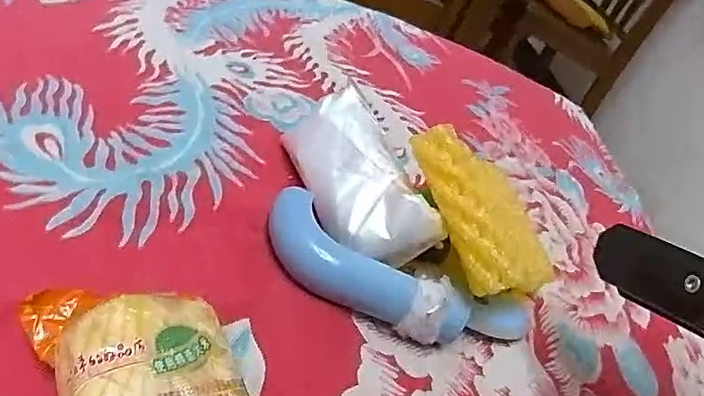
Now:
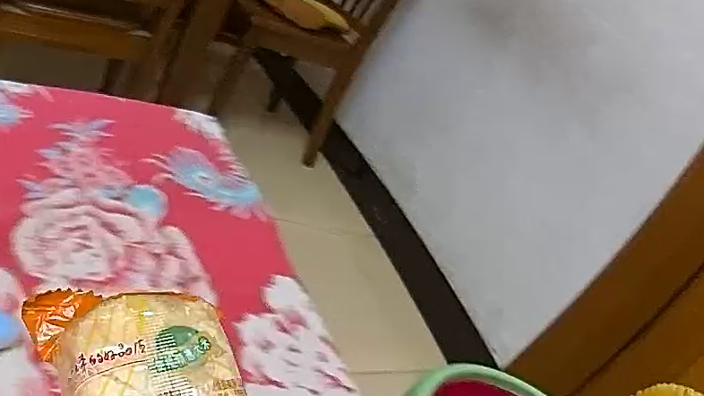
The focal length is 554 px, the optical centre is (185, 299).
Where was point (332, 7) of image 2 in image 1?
[594, 8]
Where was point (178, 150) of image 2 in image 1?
[573, 138]
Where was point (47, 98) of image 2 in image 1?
[443, 47]
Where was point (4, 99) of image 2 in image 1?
[404, 38]
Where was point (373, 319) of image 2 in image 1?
hidden
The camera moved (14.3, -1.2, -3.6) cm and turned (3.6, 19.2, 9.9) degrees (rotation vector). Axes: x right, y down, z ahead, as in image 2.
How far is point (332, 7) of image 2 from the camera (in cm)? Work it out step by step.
In image 1: (594, 8)
Lens distortion: too large to triangulate
Depth by eye ≈ 160.1 cm
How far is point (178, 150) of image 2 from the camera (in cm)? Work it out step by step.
In image 1: (573, 138)
Lens distortion: too large to triangulate
Depth by eye ≈ 43.1 cm
